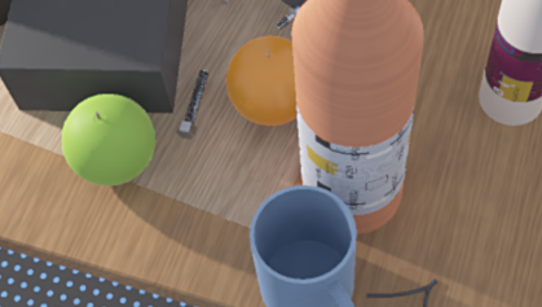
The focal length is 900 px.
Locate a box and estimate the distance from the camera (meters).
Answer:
(100, 1), 0.830 meters

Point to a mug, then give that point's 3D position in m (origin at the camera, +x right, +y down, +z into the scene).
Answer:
[305, 250], at (0.030, 0.083, 0.772)

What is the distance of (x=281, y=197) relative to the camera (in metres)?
0.694

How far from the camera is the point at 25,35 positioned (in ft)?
2.678

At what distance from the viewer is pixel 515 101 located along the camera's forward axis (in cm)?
78.7

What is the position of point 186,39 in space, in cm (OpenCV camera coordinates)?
(-8.3, -11.2, 89.2)

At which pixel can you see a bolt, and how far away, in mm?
[193, 108], 839 mm

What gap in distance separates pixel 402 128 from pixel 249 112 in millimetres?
186

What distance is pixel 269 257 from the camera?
2.509ft

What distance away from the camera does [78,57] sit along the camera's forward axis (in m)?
0.801

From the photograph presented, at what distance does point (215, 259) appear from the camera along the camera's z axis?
0.778 metres

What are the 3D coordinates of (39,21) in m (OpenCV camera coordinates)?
(-0.209, -0.119, 0.823)

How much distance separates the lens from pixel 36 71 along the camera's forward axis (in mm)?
802

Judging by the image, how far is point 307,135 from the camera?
0.669 m
